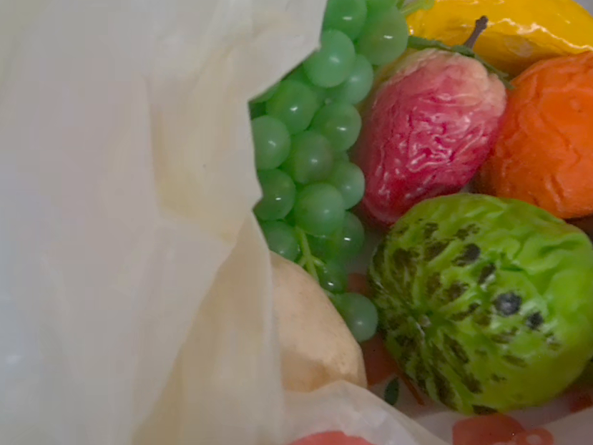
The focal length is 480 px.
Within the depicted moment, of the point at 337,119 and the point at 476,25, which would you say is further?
the point at 476,25

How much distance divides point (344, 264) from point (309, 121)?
5.2 cm

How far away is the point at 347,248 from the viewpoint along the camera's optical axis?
0.613ft

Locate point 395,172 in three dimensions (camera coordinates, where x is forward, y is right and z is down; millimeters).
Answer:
(191, 34, -16)

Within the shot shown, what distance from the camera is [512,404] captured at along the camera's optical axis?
16.0cm

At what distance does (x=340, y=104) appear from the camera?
0.183 metres

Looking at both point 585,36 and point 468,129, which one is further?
point 585,36

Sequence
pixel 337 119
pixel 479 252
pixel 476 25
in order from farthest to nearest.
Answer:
pixel 476 25 → pixel 337 119 → pixel 479 252

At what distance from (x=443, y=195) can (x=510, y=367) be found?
5.6cm

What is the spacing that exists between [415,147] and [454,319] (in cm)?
6.2

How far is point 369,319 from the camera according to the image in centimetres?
17.3

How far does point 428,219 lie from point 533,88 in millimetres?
69

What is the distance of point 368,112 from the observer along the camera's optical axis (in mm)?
199

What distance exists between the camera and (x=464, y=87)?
192mm

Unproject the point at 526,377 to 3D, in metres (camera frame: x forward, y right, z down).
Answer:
(0.156, 0.066, 0.044)

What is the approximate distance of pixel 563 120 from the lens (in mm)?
195

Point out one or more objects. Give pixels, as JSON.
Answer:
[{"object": "plastic bag", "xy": [116, 139]}]

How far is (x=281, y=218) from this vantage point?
0.572 ft
